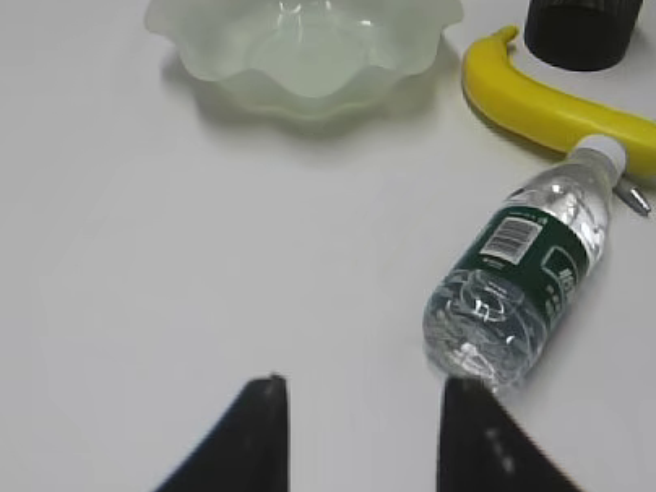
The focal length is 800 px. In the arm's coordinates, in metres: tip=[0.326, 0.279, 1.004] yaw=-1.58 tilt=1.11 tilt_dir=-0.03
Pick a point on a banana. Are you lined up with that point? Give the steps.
Banana: pixel (564, 107)
Spot straight below the gripper: below the image
Gap right in the image: about 0.141 m
Gap up in the image: about 0.335 m
Image right, in the arm's axes = (cos(yaw), sin(yaw)) = (cos(-1.58), sin(-1.58)) = (-0.009, -1.000)
Image up, in the arm's axes = (-sin(yaw), cos(yaw)) = (1.000, -0.009)
Move = gap right * image right + gap up * image up = 0.141 * (-0.009, -1.000) + 0.335 * (1.000, -0.009) = (0.334, -0.144) m
Goal = tip + move = (0.326, 0.279) + (0.334, -0.144) = (0.660, 0.135) m
Length of the move = sqrt(0.334^2 + (-0.144)^2) = 0.364 m
Lined up (within 0.02 m)? 0.364 >= 0.02, so no
